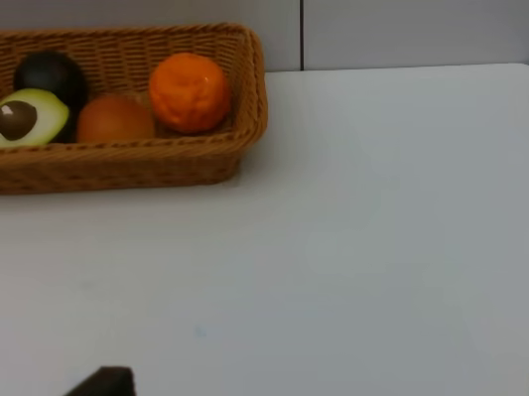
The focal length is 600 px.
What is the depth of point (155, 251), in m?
0.490
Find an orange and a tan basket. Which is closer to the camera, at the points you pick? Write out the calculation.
Orange: pixel (191, 93), depth ≈ 53.2 cm
Tan basket: pixel (117, 59), depth ≈ 59.7 cm
Comparison: 53.2 < 59.7
Closer to the camera: orange
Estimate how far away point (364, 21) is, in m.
0.639
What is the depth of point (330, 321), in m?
0.446
